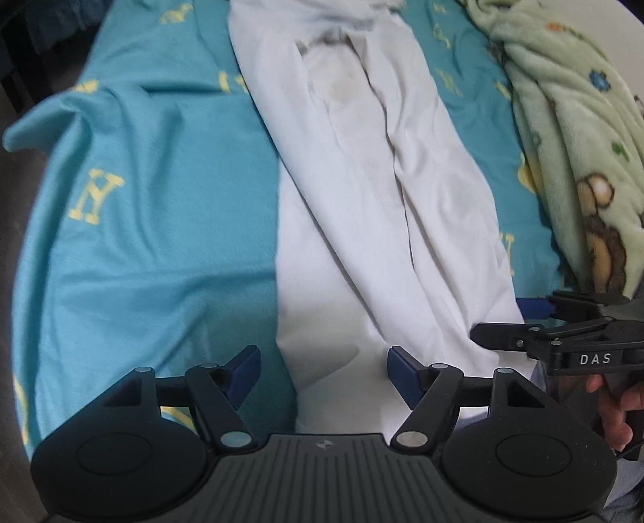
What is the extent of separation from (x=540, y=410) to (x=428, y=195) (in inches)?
7.69

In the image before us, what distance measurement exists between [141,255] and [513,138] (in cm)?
51.0

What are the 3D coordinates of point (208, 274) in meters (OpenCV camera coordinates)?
(-0.075, -0.006, 0.185)

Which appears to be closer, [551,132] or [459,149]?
[459,149]

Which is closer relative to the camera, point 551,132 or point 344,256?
point 344,256

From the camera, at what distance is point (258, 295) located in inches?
7.65

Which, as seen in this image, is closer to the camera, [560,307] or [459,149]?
[560,307]

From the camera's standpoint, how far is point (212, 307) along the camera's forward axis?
0.602 feet

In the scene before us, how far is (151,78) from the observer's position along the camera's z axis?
199 millimetres

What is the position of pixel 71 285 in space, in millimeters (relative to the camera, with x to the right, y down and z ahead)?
(-176, 1, 154)

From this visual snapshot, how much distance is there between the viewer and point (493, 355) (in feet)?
0.65

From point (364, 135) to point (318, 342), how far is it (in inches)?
6.95

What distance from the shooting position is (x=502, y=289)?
21.6cm

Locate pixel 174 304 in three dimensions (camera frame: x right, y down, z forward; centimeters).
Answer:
(-9.5, 1.3, 17.5)

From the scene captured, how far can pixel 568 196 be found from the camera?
0.965 ft

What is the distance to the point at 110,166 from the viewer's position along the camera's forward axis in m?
0.18

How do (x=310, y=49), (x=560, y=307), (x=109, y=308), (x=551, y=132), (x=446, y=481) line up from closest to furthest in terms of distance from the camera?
(x=446, y=481) < (x=109, y=308) < (x=560, y=307) < (x=310, y=49) < (x=551, y=132)

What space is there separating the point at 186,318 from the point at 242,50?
26.2 centimetres

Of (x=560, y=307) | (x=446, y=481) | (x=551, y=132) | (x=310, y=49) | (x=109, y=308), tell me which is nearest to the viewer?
(x=446, y=481)

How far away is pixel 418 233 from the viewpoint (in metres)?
0.22

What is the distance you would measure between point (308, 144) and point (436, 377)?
18.3 centimetres

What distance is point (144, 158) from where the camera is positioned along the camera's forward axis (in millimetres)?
184

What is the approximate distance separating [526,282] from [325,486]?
1.093ft
